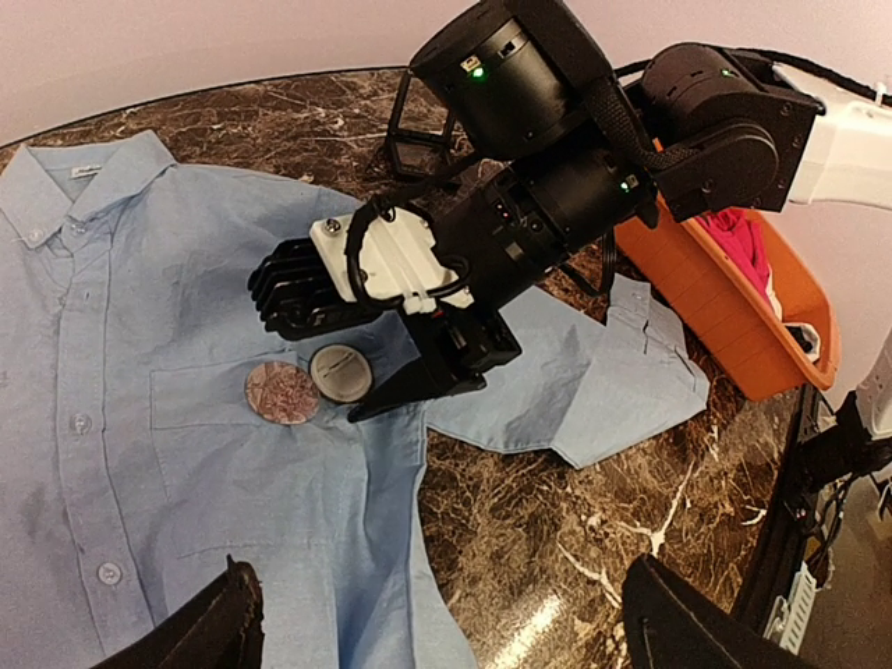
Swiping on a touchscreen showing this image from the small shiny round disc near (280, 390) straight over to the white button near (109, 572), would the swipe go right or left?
Left

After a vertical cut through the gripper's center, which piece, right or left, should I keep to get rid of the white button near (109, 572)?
Right

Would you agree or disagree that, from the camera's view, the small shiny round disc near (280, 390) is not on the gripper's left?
Disagree

